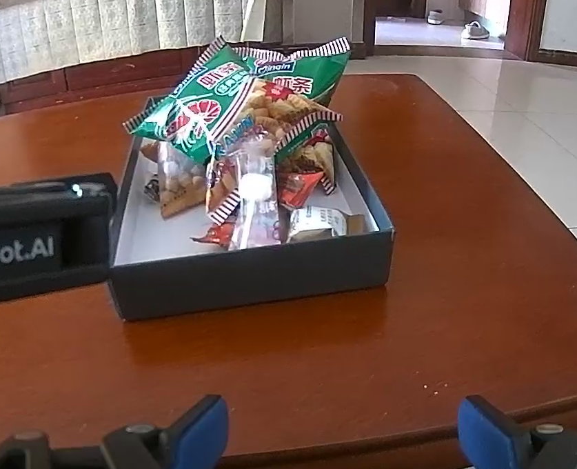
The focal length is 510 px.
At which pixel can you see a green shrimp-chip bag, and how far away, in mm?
(226, 98), 336 mm

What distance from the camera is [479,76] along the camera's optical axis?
2.21 metres

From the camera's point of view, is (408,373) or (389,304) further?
(389,304)

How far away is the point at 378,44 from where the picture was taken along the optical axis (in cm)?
270.2

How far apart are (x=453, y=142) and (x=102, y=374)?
0.39 metres

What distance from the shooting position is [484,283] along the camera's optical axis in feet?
1.00

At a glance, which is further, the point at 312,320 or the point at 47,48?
the point at 47,48

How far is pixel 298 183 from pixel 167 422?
17.5 cm

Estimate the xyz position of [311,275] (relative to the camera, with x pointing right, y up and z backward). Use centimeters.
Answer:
(1.4, -2.4, -29.5)

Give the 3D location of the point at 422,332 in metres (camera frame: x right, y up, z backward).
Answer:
(0.075, -0.055, -0.275)

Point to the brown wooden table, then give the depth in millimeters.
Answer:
(405, 332), 276 millimeters

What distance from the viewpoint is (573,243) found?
1.109 feet

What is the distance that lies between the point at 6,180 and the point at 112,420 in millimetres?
340

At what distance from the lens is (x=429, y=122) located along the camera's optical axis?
1.730 ft

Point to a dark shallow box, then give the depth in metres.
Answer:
(254, 281), 0.290 metres

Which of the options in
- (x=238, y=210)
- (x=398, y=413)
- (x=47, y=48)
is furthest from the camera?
(x=47, y=48)

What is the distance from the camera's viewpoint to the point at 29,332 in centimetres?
28.9

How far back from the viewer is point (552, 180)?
1360 millimetres

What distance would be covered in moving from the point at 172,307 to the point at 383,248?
128mm

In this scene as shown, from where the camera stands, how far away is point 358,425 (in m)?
0.23
